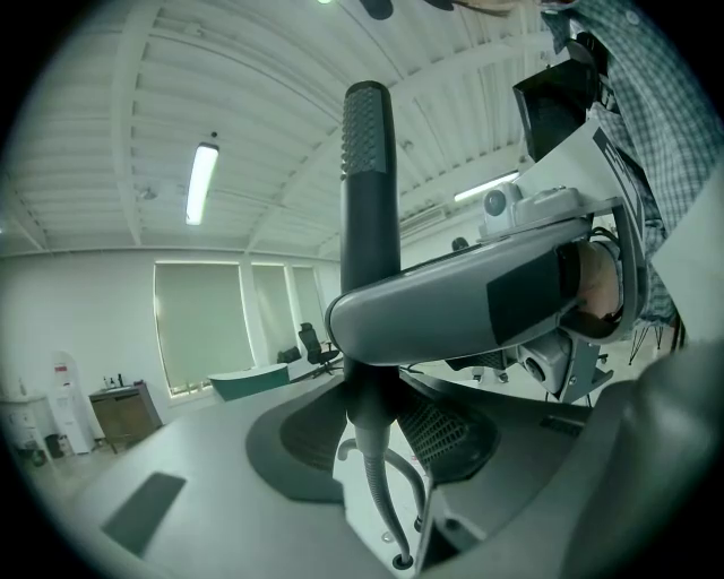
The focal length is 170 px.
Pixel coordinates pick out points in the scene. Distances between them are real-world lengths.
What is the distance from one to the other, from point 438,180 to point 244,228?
3.54 meters

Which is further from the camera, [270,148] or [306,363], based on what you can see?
[306,363]

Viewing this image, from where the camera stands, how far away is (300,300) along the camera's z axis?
13.238 ft

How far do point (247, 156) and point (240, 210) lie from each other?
1061 mm

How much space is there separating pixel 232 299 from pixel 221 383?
5.531ft

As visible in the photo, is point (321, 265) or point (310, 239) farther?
point (321, 265)

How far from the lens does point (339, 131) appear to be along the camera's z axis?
141.9 centimetres

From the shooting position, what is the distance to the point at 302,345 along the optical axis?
3728mm

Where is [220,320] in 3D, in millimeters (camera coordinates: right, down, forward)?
(-2739, 631, 2613)

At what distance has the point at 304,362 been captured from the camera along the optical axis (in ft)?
11.77

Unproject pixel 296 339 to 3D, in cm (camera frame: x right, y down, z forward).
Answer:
(-160.2, 122.7, 371.9)

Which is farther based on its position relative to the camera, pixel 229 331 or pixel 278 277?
pixel 278 277

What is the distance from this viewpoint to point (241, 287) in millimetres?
3063

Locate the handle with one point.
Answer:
(364, 170)

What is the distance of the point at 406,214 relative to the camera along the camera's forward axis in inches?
142.72

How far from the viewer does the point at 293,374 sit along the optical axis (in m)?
3.29

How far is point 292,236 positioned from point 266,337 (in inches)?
87.70

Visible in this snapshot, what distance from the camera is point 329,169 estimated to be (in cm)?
200.0
